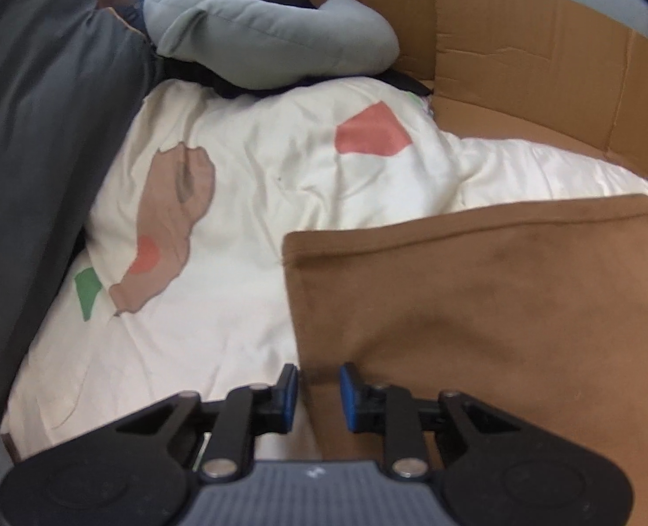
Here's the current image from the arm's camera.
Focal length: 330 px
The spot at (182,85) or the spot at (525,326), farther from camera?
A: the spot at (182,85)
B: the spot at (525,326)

A

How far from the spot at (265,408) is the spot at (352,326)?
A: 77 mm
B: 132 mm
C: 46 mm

A

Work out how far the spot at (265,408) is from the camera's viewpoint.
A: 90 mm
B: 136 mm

A

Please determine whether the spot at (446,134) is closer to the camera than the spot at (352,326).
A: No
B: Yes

A

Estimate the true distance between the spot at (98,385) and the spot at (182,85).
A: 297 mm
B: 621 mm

A

